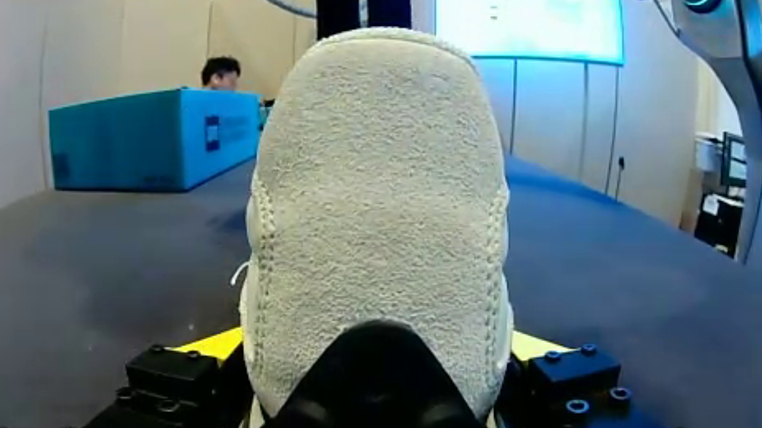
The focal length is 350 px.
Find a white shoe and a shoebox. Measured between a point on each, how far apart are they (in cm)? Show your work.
White shoe: at (376, 213), depth ~ 8.5 cm
Shoebox: at (165, 140), depth ~ 40.6 cm
Gap across the image ~ 29.6 cm
Depth gap = 40.6 - 8.5 = 32.1 cm
Total distance = sqrt(gap across the image**2 + depth gap**2) = sqrt(29.6**2 + 32.1**2) = 43.7 cm
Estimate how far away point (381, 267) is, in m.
0.082
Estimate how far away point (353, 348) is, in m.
0.071
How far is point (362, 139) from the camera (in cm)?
8.7
